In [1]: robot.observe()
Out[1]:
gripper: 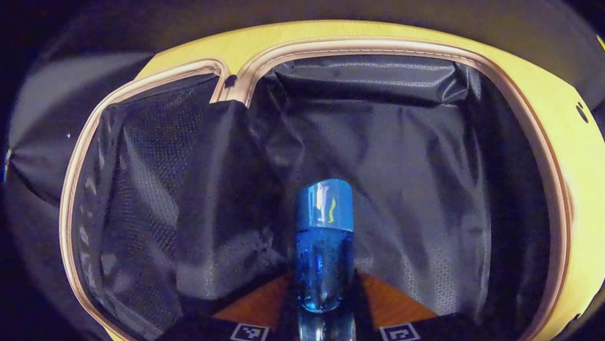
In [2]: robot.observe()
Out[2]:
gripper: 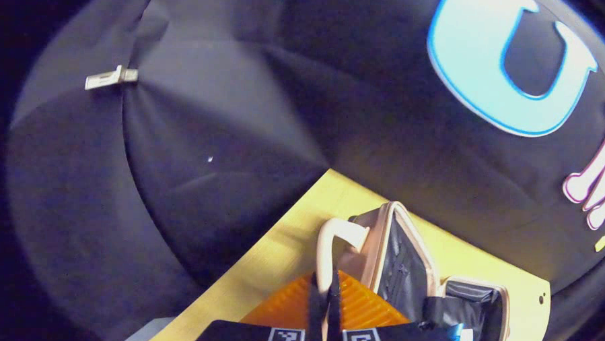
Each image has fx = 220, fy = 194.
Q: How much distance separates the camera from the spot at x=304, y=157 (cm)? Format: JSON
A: {"result_cm": 51.2}
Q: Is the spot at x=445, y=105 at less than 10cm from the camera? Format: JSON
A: {"result": false}
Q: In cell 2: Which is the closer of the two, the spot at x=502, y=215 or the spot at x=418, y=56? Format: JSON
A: {"result": "spot at x=418, y=56"}
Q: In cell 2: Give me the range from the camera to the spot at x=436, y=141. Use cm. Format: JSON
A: {"result_cm": 31.5}
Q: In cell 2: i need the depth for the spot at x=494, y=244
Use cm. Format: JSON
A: {"result_cm": 36.9}
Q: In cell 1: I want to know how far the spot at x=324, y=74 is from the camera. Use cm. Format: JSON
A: {"result_cm": 17.2}
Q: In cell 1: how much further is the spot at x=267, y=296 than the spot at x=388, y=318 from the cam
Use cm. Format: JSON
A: {"result_cm": 3.3}
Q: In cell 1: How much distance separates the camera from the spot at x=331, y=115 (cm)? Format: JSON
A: {"result_cm": 19.4}
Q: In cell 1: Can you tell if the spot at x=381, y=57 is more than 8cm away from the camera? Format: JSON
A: {"result": true}
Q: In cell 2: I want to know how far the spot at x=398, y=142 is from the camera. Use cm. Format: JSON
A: {"result_cm": 36.4}
